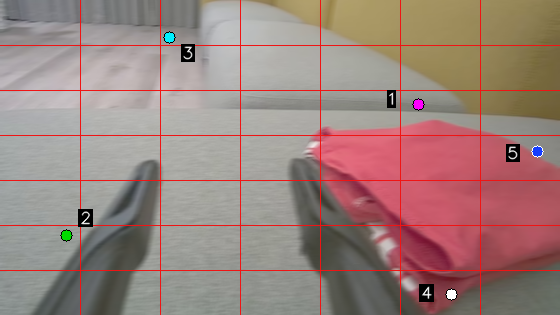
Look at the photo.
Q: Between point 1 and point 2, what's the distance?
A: 700 mm.
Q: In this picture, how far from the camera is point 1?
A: 738 mm.
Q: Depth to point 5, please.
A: 443 mm.
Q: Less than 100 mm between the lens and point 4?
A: Nope.
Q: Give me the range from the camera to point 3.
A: 2755 mm.
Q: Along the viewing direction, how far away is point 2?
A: 214 mm.
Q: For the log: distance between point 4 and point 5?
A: 319 mm.
